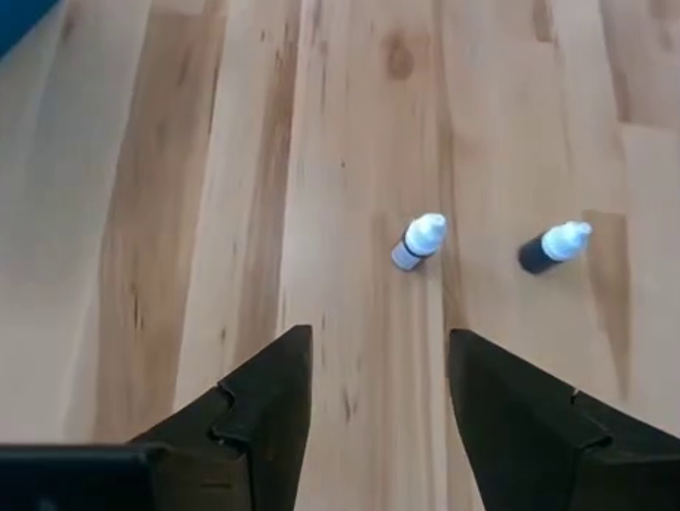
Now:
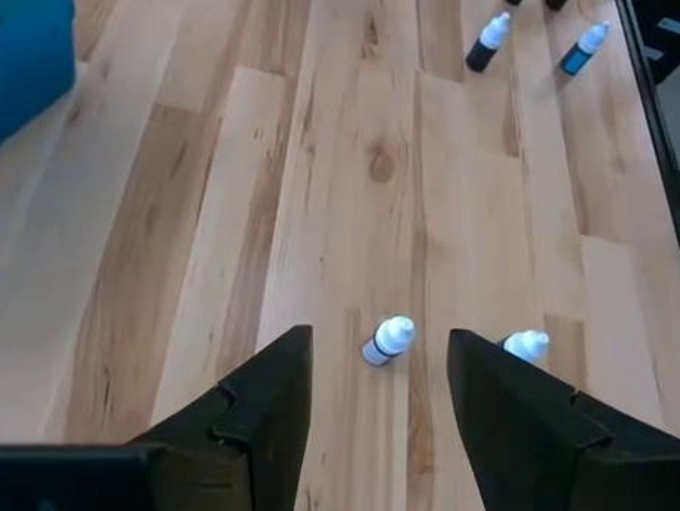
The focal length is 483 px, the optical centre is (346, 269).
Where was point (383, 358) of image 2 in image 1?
[415, 261]
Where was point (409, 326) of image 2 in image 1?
[440, 221]
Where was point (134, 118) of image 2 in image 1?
[132, 25]
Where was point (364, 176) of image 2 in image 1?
[382, 73]
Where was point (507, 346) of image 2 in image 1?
[544, 241]
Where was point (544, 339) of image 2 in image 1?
[585, 229]
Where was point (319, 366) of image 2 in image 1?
[348, 272]
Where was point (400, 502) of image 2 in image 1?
[438, 402]
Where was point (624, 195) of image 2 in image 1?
[670, 77]
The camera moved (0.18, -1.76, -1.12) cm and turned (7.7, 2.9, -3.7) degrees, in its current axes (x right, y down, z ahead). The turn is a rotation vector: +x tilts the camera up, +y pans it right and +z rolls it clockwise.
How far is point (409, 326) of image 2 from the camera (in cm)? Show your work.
Same point in image 1: (440, 221)
Lens distortion: small
With the camera's turn undone = (440, 221) rotated by (-7.7, -2.9, 3.7) degrees = (415, 291)
Shift in y = 291 - 326 = -35 px
Pixels from centre = 291 - 269 = 22 px
Depth = (focal length * move down - pixels from centre * move ahead) / shift = (483 * (-1.76) - 22 * (-1.12)) / (-35) = (-850.08 - (-24.64)) / (-35) = -825.44 / (-35) = 23.6 cm
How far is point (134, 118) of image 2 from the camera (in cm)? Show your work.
Same point in image 1: (132, 25)
Lens distortion: small
With the camera's turn undone = (132, 25) rotated by (-7.7, -2.9, 3.7) degrees = (129, 84)
Shift in y = 84 - 118 = -34 px
Pixels from centre = 84 - 269 = -185 px
Depth = (focal length * move down - pixels from centre * move ahead) / shift = (483 * (-1.76) - (-185) * (-1.12)) / (-34) = (-850.08 - 207.2) / (-34) = -1057.28 / (-34) = 31.1 cm
